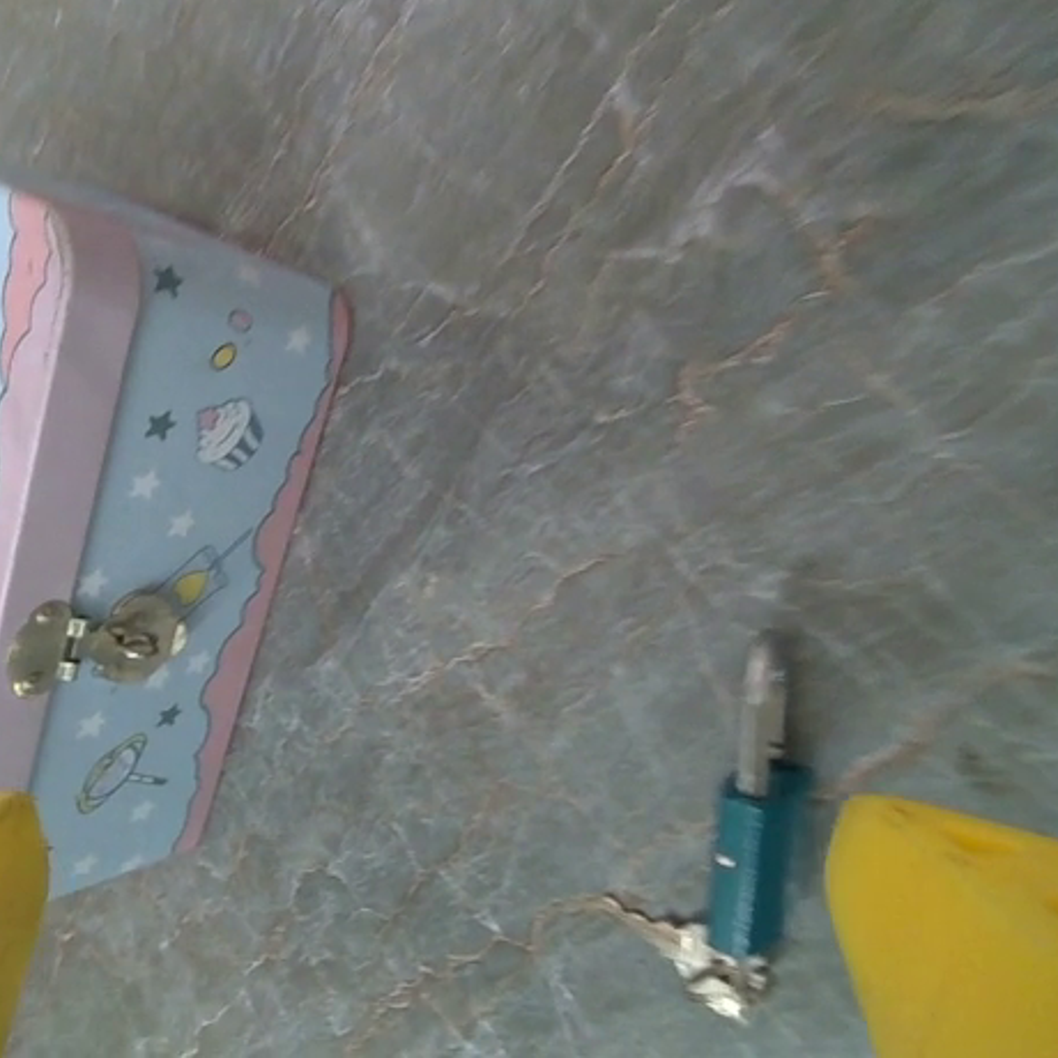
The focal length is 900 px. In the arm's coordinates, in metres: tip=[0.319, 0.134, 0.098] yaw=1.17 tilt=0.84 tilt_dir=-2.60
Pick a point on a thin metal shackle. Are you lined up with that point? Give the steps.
Thin metal shackle: pixel (762, 714)
Going straight down, the gripper lands at: (732, 714)
Offset right in the picture ≈ 0.005 m
Offset up in the picture ≈ 0.001 m
Picture right, in the arm's axes = (cos(yaw), sin(yaw)) = (cos(1.17), sin(1.17)) = (0.390, 0.921)
Picture up, in the arm's axes = (-sin(yaw), cos(yaw)) = (-0.921, 0.390)
Move = offset right × picture right + offset up × picture up = 0.005 × (0.390, 0.921) + 0.001 × (-0.921, 0.390) = (0.001, 0.005) m
Goal = tip + move = (0.319, 0.134) + (0.001, 0.005) = (0.320, 0.139) m
Distance to move = √(0.001² + 0.005²) = 0.005 m
Lined up (within 0.02 m)? 0.005 < 0.02, so yes
